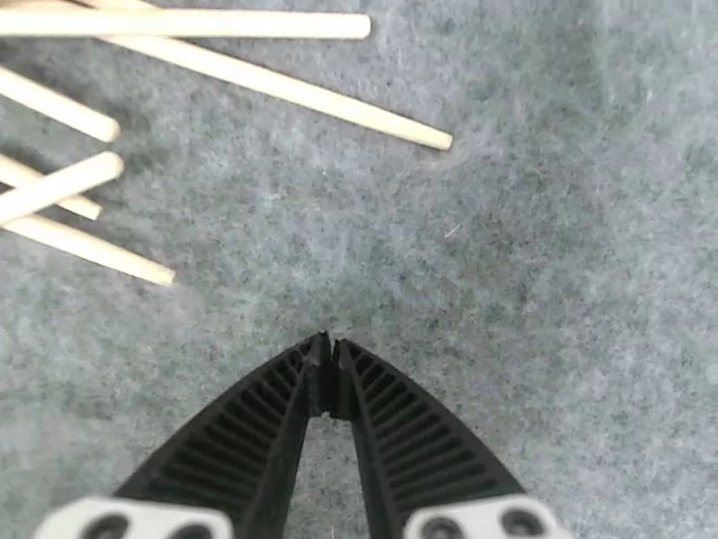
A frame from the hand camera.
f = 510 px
Which is nearest the camera out of the grey felted tabletop @ (539, 281) and point (94, 268)? Reply in plain English.
Out of the grey felted tabletop @ (539, 281) and point (94, 268), closest to the camera is point (94, 268).

How far are point (94, 268) and point (310, 354) from each other? (in inches) A rough figure will do. Reply in plain English.
Measured in 3D, the distance from point (94, 268) to point (310, 354) is 2 inches.

Find the depth of the wooden chopsticks @ (269, 85). (in inches) A rough figure will do. Reply in plain English.
Along the camera's viewing axis, the wooden chopsticks @ (269, 85) are 5 inches out.

I'm trying to figure out if point (63, 229) or point (491, 425) is closer to the camera. Which? Reply in plain English.
Of the two, point (63, 229) and point (491, 425), the one nearest the camera is point (63, 229).

Quick one: depth of point (585, 207)? (in inches) A rough figure will do. Reply in plain English.
The depth of point (585, 207) is 6 inches.

From where this photo was taken, how far away is point (310, 354)? (in inches) A rough figure will do. Reply in plain English.
The camera's distance to point (310, 354) comes out to 5 inches.

